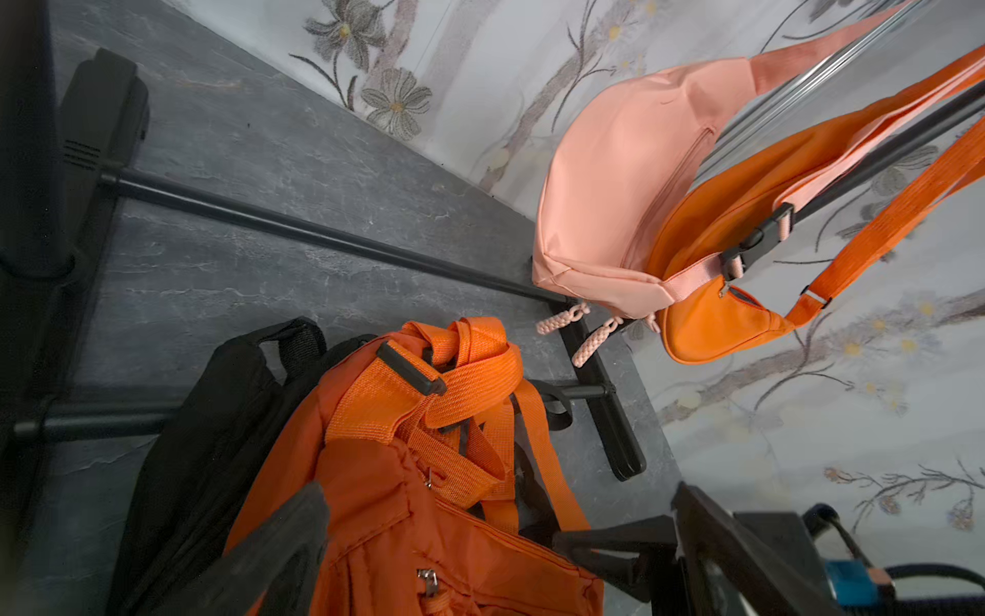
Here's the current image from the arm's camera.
Question: In which direction and by how much should the end effector translate sideways to align with the bag located at (398, 432)? Use a full sentence.
Answer: Taken left-right from the claw, the bag located at (398, 432) is located 5.6 centimeters left.

Question: How far away from the viewer does the bag located at (398, 432) sit? Use a full sentence.
Answer: From where the picture was taken, the bag located at (398, 432) is about 18.9 centimeters away.

